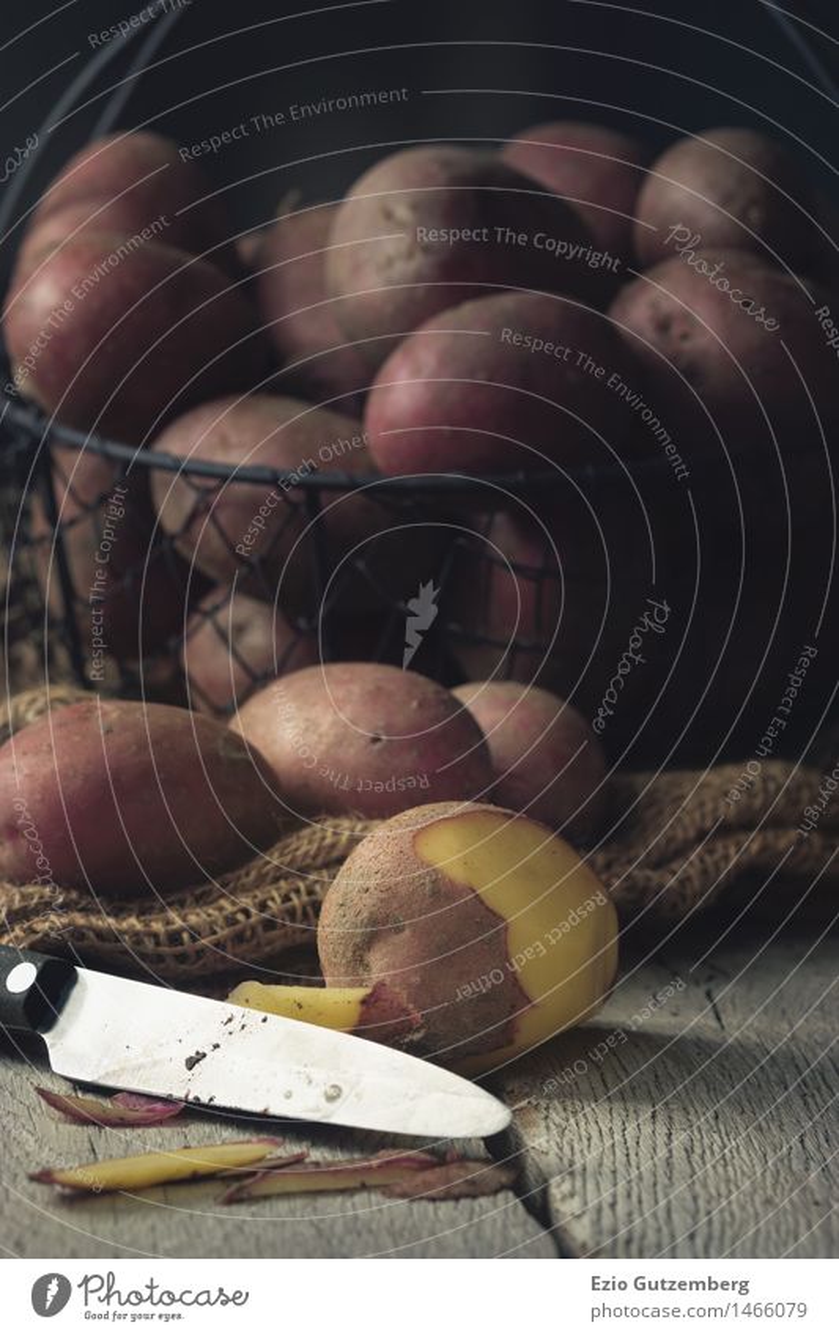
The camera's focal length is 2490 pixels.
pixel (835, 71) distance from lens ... 68 centimetres.
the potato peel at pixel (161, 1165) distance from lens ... 51 centimetres.
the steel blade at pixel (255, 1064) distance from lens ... 52 centimetres.
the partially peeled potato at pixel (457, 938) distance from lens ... 53 centimetres.
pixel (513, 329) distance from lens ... 63 centimetres.
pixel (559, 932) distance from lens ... 53 centimetres.
